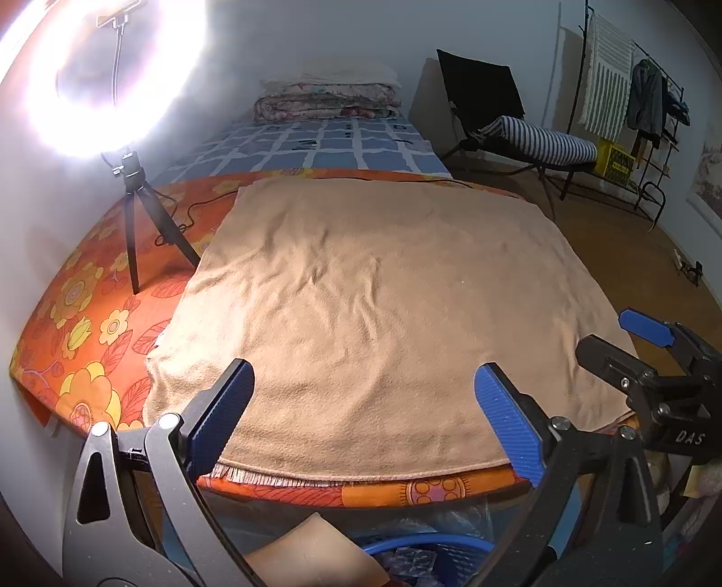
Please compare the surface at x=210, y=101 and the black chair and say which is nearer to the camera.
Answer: The surface at x=210, y=101.
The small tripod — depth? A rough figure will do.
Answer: Roughly 28 cm.
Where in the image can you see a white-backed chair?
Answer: This image doesn't seem to have a white-backed chair in it.
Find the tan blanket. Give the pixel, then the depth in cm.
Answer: x=383, y=294, 33 cm
